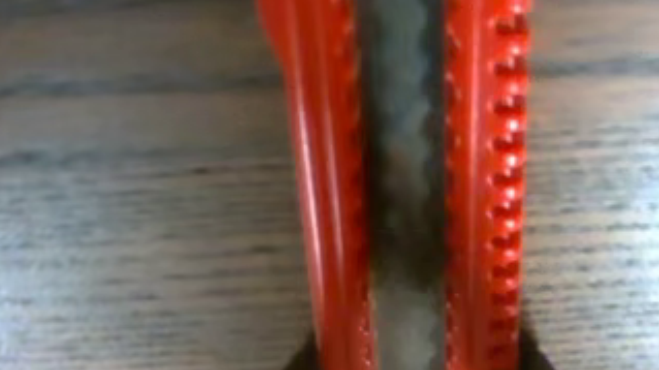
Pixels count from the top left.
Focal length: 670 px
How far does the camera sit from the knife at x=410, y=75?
around 7.3 centimeters
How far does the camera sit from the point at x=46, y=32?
around 7.8 centimeters
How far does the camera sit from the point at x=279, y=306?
around 9.4 centimeters
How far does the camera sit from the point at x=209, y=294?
around 9.4 centimeters
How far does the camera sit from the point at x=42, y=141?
around 8.5 centimeters
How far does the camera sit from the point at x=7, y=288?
around 9.8 centimeters
